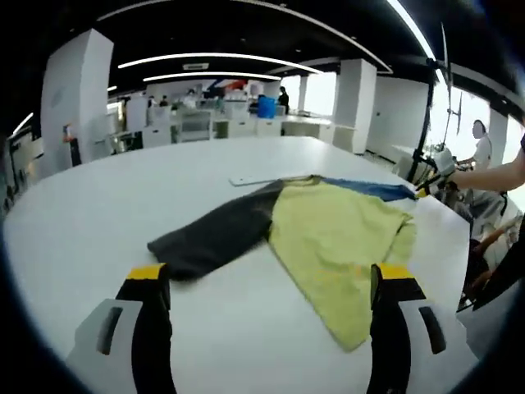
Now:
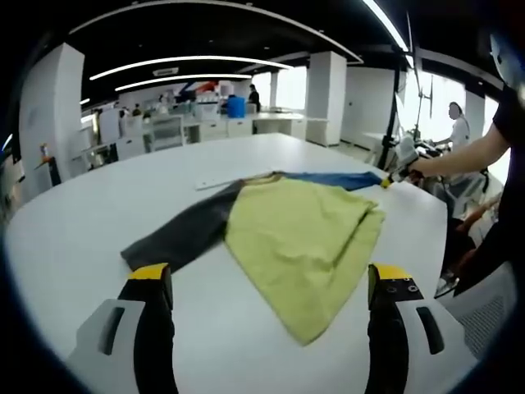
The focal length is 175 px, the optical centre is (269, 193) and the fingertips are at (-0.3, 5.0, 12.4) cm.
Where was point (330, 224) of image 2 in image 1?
[370, 233]
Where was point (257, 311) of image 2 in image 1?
[304, 316]
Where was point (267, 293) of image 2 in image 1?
[313, 298]
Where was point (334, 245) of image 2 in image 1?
[376, 255]
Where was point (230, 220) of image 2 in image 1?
[273, 220]
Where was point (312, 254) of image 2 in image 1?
[357, 262]
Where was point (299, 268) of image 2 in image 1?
[344, 276]
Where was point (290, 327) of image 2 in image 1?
[335, 333]
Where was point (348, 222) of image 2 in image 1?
[387, 233]
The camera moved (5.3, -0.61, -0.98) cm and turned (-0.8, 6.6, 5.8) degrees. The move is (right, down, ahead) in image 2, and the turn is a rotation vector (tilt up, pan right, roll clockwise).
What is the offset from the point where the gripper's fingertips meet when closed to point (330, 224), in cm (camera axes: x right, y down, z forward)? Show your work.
In image 1: (370, 233)
Lens distortion: too large to triangulate
Estimated depth ≈ 34.6 cm
Right of the camera ≈ 12.6 cm
Down from the camera ≈ 6.5 cm
From the fingertips = (right, down, depth) − fingertips = (12.6, 6.5, 34.6) − (-0.3, 5.0, 12.4) = (12.9, 1.5, 22.2) cm
Between the fingers? no
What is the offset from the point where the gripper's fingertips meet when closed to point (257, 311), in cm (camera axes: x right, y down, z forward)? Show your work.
In image 1: (304, 316)
Lens distortion: too large to triangulate
Estimated depth ≈ 18.6 cm
Right of the camera ≈ -1.5 cm
Down from the camera ≈ 15.1 cm
From the fingertips = (right, down, depth) − fingertips = (-1.5, 15.1, 18.6) − (-0.3, 5.0, 12.4) = (-1.2, 10.1, 6.2) cm
Between the fingers? no
